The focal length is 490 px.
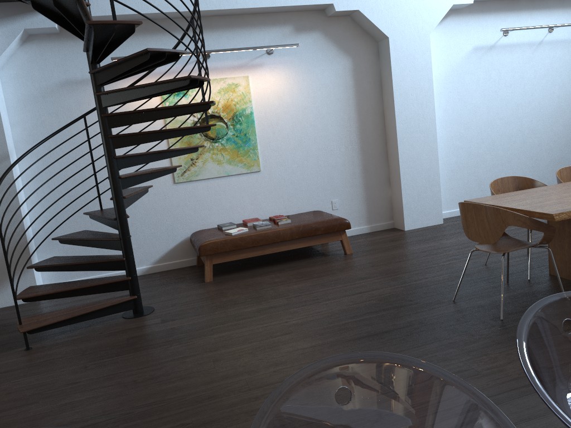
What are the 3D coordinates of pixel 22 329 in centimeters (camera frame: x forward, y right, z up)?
(406, -217, -95)

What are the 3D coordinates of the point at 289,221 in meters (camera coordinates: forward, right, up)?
(5.86, 0.04, -0.09)

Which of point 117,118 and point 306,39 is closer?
point 117,118

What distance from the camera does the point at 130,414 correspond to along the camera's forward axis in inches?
114

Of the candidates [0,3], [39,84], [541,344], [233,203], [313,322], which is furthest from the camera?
[233,203]

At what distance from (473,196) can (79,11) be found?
19.0 ft

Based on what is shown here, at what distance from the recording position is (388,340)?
3.44 metres

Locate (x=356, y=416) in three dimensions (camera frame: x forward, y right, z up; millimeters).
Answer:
(1061, 151, -434)

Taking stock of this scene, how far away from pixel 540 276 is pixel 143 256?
171 inches

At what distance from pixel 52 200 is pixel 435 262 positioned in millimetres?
4348

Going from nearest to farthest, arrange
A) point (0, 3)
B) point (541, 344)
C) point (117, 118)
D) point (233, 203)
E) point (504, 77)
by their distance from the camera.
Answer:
point (541, 344), point (117, 118), point (0, 3), point (233, 203), point (504, 77)

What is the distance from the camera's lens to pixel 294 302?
14.6 ft

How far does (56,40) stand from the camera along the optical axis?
5529 millimetres

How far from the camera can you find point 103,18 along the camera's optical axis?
5.46 meters

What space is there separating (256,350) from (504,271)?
2.52 m

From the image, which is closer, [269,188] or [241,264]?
[241,264]

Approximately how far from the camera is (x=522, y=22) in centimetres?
721

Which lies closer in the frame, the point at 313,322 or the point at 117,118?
the point at 313,322

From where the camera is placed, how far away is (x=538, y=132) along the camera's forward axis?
7530 millimetres

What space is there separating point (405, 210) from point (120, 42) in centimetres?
428

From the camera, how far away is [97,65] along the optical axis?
4298mm

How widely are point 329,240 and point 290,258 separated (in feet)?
1.78

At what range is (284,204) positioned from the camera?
6.52 metres
